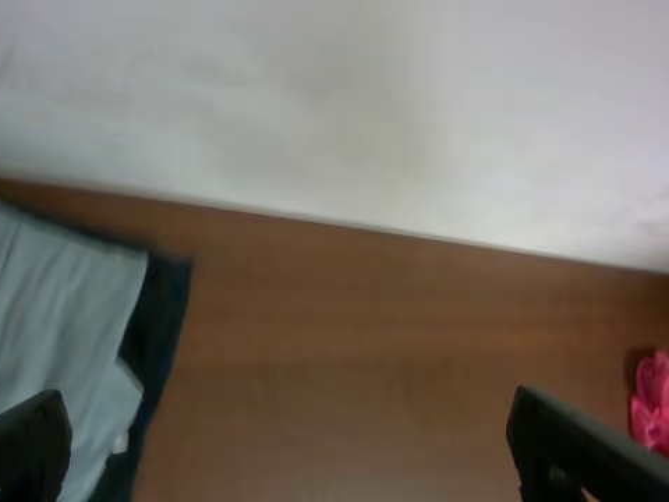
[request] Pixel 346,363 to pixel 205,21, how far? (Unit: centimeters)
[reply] 33.9 centimeters
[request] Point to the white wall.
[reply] 332,96
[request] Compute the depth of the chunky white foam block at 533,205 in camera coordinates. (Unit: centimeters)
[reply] not in view
